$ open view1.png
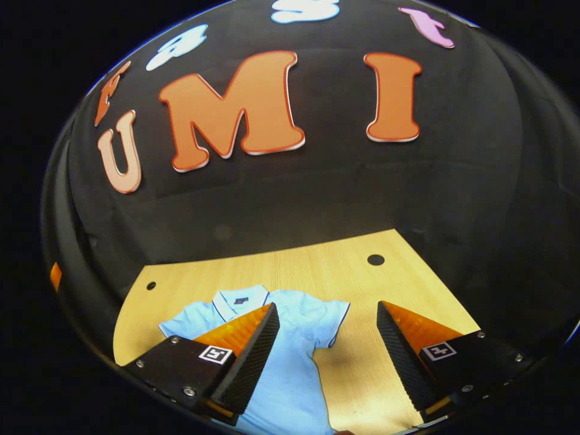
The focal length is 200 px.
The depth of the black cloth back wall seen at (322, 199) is 53 centimetres.
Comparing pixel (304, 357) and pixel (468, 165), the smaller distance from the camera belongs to pixel (304, 357).
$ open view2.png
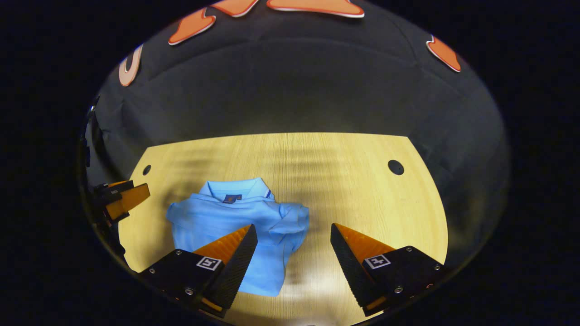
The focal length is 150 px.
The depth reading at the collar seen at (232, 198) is 29 centimetres.
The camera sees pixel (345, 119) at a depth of 37 centimetres.
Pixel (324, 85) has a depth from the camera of 26 centimetres.
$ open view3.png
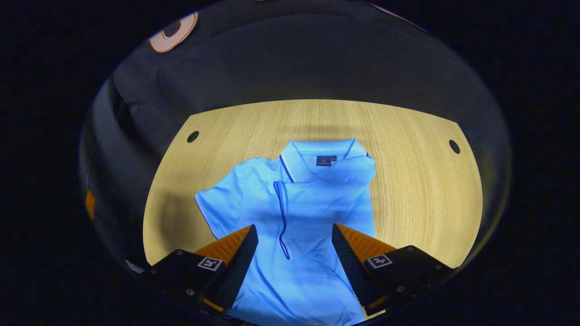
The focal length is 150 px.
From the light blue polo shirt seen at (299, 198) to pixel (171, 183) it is 40 centimetres.
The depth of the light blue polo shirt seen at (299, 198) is 24 centimetres.
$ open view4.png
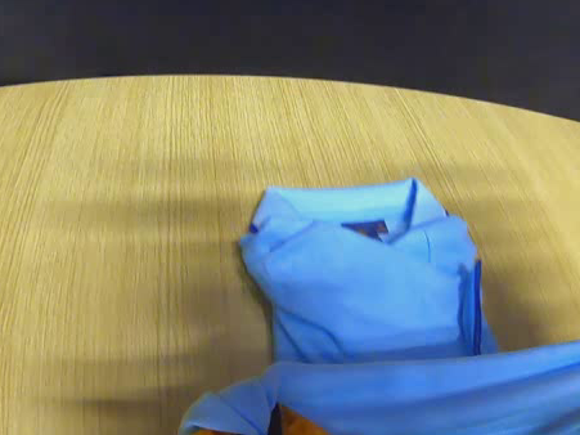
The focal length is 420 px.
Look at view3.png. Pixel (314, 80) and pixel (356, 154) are 24 centimetres apart.
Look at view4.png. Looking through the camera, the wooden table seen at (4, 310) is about 25 centimetres away.
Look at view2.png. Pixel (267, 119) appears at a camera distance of 37 centimetres.
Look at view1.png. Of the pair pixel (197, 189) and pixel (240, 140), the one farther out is pixel (197, 189).
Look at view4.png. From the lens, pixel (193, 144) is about 37 centimetres away.
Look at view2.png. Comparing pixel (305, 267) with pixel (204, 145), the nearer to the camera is pixel (305, 267).
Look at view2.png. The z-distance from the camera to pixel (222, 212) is 25 centimetres.
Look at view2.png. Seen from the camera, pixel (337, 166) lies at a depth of 34 centimetres.
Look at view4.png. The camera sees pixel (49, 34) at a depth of 32 centimetres.
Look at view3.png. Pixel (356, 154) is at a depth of 26 centimetres.
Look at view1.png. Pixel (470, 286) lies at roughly 47 centimetres from the camera.
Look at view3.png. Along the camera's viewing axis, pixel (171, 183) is 33 centimetres out.
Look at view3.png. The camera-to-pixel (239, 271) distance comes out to 8 centimetres.
